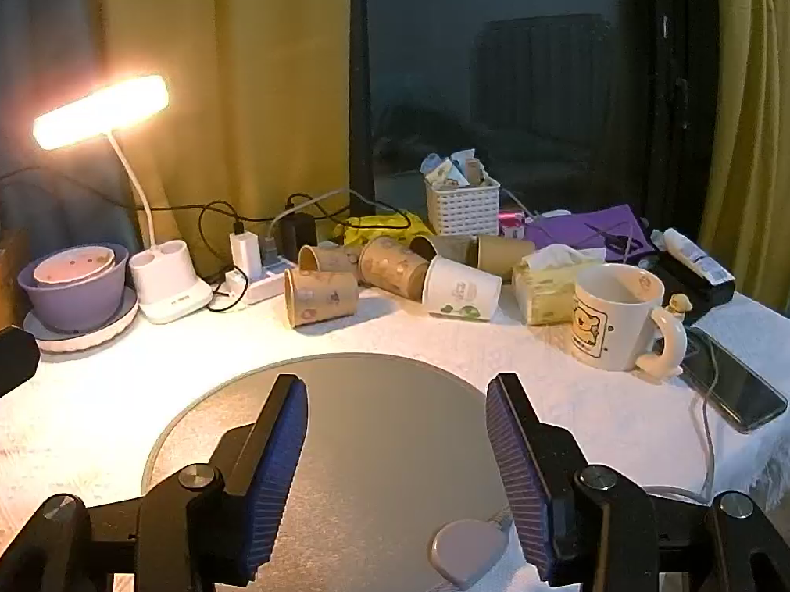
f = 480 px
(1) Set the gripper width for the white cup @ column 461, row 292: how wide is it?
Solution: approximately 6.3 cm
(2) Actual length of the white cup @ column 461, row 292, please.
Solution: approximately 8.9 cm
